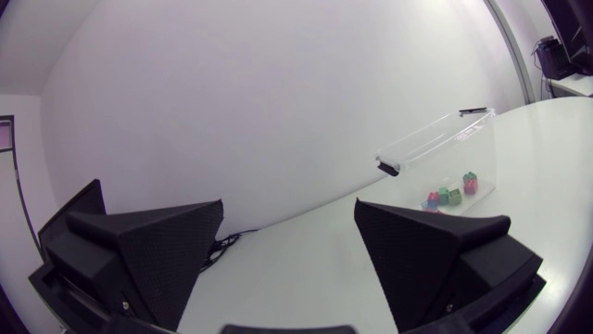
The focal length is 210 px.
How far is the surface at (238, 42) from where the picture was taken?
(A) 141.3 centimetres (B) 264.0 centimetres (C) 75.7 centimetres (D) 40.5 centimetres
Answer: (C) 75.7 centimetres
Camera distance of the surface at (244, 20)?
(A) 137.9 centimetres (B) 40.0 centimetres (C) 74.2 centimetres (D) 21.5 centimetres
Answer: (C) 74.2 centimetres
Which one is farther, camera-wise: the surface at (178, 131) or the surface at (442, 132)?
(A) the surface at (178, 131) (B) the surface at (442, 132)
Answer: (A) the surface at (178, 131)
Depth-wise, the surface at (371, 109) or the surface at (381, 194): which comes first?
(A) the surface at (371, 109) (B) the surface at (381, 194)
Answer: (B) the surface at (381, 194)
What distance separates the surface at (155, 180) from the camera?
(A) 39.0 centimetres (B) 85.3 centimetres
Answer: (B) 85.3 centimetres
how far between the surface at (238, 42) and the surface at (442, 132)
(A) 78.8 centimetres (B) 114.4 centimetres
Answer: (A) 78.8 centimetres
